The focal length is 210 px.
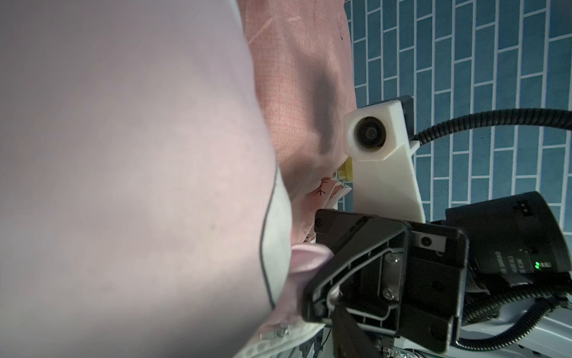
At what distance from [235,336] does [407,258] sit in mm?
111

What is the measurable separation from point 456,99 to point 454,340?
61.5 cm

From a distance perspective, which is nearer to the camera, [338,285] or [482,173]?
[338,285]

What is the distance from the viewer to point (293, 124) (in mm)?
140

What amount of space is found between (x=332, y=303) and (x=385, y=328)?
50 millimetres

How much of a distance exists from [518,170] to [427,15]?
17.12 inches

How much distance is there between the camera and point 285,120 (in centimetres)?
13.4

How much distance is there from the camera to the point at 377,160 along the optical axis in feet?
0.405

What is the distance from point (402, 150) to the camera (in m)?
0.123

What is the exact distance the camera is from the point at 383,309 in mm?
119

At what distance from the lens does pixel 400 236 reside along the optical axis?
0.403ft

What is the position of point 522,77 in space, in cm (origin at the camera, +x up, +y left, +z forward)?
(22.1, -55.1, 48.6)

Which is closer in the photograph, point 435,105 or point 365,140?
point 365,140

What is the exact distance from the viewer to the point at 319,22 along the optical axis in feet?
0.494

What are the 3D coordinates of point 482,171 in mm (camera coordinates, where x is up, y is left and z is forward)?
(18, -506, 529)

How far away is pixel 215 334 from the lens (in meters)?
0.060

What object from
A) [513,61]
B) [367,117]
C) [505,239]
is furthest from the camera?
[513,61]

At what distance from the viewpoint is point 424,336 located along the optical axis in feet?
0.388

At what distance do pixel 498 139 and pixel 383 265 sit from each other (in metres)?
0.623

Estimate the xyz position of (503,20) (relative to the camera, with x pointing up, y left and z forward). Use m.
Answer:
(0.349, -0.512, 0.494)

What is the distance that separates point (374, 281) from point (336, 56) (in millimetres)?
171

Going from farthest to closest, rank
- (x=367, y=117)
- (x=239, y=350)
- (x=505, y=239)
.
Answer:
(x=505, y=239) → (x=367, y=117) → (x=239, y=350)
